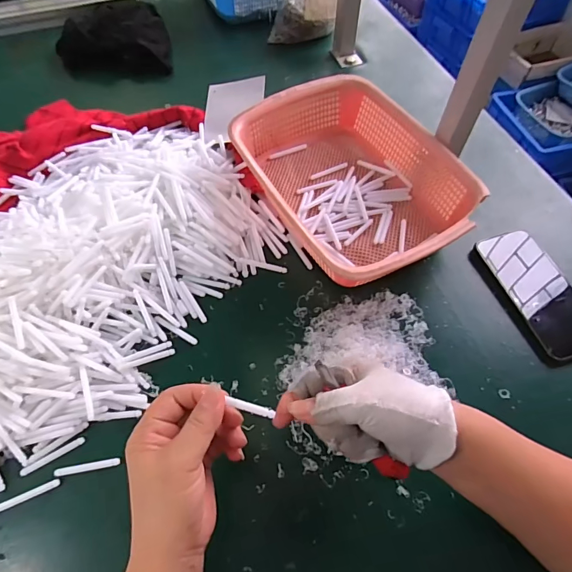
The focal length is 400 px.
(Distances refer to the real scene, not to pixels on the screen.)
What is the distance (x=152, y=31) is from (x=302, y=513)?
784mm

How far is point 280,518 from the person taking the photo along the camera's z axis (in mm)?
354

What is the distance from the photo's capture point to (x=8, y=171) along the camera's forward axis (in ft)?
1.820

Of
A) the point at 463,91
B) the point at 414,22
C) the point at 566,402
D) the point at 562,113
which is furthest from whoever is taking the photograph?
the point at 414,22

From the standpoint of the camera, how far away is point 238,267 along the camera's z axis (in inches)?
19.02

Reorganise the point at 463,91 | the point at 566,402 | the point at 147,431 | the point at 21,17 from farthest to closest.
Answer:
the point at 21,17, the point at 463,91, the point at 566,402, the point at 147,431

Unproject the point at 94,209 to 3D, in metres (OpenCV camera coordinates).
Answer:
(-0.223, -0.090, 0.462)

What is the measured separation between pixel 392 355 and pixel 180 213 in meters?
0.297

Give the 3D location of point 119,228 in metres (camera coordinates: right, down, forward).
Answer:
(-0.193, -0.067, 0.460)

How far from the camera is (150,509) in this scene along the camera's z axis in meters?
0.270

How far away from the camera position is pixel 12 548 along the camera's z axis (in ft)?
1.133

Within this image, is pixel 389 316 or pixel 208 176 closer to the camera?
pixel 389 316

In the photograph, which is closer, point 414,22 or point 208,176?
point 208,176

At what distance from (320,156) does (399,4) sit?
1.370 meters

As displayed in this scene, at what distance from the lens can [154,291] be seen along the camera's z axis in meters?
0.459

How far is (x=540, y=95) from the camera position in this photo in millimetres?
1251

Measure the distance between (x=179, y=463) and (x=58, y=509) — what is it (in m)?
0.174

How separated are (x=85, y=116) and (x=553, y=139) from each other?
1238 millimetres

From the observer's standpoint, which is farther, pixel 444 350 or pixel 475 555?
pixel 444 350

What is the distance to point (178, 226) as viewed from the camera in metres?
0.480

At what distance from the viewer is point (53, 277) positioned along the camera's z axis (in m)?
0.425

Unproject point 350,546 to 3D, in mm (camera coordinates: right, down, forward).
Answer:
(56, 226, 343)

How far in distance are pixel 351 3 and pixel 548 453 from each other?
0.668m
